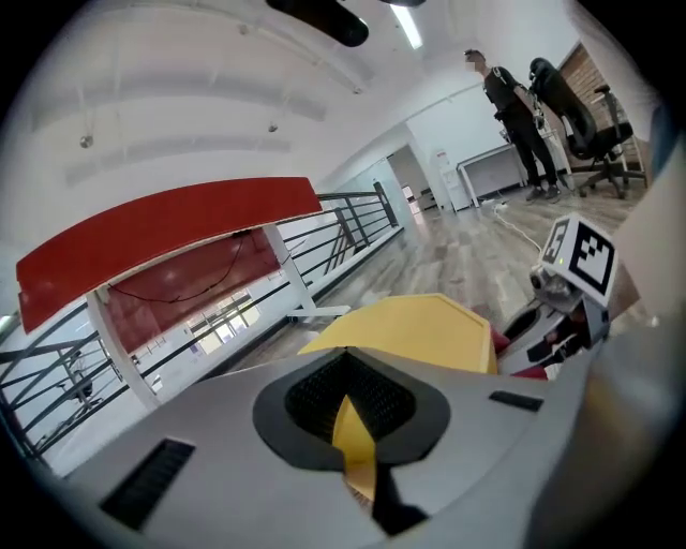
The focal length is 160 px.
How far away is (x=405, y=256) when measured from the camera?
1.42 meters

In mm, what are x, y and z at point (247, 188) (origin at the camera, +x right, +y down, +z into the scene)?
(-358, -303, 516)

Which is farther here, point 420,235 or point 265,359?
point 420,235

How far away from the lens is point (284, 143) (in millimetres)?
3620

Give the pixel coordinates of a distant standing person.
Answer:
(515,103)

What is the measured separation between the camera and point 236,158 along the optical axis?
3.24 m

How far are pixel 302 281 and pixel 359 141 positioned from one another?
377.0 centimetres

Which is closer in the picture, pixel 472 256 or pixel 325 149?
pixel 472 256

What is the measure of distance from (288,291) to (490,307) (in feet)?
4.60

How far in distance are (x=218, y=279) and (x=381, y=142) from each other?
13.768 ft

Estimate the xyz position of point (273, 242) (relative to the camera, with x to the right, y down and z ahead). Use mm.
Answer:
(-408, -156, 904)

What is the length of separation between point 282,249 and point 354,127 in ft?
12.76

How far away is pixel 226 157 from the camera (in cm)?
302.2

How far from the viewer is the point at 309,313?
95.7 centimetres

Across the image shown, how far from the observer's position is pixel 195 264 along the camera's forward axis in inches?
29.33

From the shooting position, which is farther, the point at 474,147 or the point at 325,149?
the point at 325,149

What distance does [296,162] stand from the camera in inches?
164.48

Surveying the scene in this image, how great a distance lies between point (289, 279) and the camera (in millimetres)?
934
